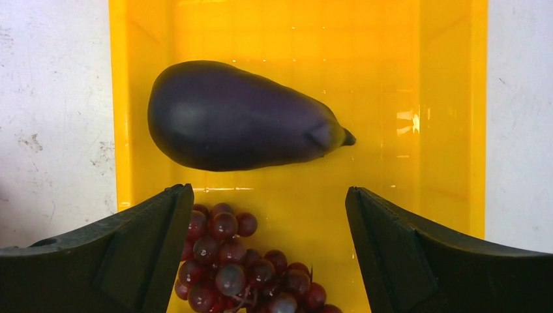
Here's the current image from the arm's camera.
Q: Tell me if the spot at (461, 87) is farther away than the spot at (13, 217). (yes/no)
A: No
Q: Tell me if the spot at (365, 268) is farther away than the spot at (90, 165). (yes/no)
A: No
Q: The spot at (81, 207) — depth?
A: 24.7cm
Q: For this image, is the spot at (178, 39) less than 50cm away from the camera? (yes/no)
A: Yes
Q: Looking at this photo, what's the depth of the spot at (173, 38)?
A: 23.6cm
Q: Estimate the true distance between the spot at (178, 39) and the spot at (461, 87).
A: 22.2cm
